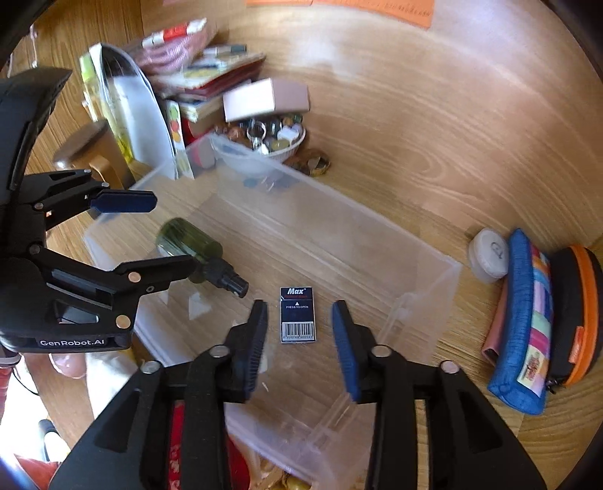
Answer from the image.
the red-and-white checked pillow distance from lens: not found
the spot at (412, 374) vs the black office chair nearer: not found
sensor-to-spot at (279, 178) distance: 189 mm
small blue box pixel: (298, 315)
